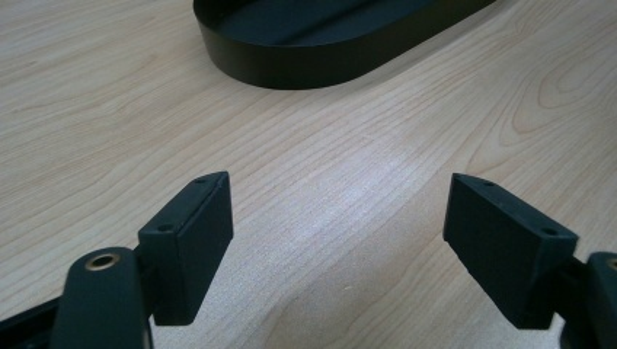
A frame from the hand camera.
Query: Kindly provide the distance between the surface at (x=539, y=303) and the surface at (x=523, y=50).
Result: 217mm.
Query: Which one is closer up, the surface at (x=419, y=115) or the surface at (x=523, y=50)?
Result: The surface at (x=419, y=115).
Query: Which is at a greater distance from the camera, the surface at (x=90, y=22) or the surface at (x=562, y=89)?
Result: The surface at (x=90, y=22).
